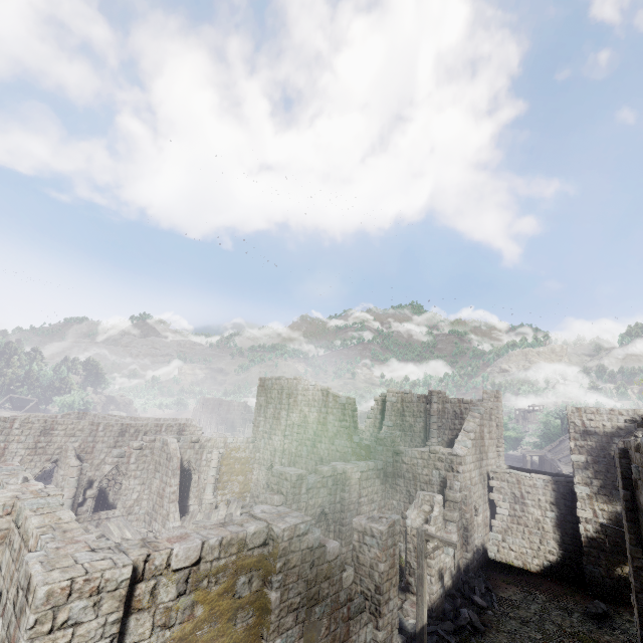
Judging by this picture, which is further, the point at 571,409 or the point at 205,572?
the point at 571,409

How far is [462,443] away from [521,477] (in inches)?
214

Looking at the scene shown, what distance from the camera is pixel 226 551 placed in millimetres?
7230

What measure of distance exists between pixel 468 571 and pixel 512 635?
3932 millimetres

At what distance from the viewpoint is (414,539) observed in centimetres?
1520

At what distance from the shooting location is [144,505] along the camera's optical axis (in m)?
23.1

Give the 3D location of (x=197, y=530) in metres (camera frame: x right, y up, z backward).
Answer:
(-2.83, -4.78, -7.34)

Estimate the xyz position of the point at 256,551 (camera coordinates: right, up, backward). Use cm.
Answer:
(-158, -558, -782)

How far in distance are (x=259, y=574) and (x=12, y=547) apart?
5.68 meters

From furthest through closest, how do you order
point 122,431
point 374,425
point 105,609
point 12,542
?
1. point 374,425
2. point 122,431
3. point 12,542
4. point 105,609

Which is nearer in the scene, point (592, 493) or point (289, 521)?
point (289, 521)

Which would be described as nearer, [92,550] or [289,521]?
[92,550]

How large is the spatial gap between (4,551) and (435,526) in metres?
15.4

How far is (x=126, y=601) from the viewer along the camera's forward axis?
5.70m

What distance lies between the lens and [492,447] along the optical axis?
25750 mm

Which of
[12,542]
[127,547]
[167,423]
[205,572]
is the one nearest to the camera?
[127,547]

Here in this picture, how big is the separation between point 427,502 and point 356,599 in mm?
7041

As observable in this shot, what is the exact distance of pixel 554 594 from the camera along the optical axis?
17.4 metres

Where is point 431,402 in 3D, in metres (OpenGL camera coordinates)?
(10.60, -7.79, -30.98)

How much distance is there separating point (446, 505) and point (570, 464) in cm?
3309

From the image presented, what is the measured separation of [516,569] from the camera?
66.2 feet

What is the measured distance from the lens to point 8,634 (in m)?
4.97

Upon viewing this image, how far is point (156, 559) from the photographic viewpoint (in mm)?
6137
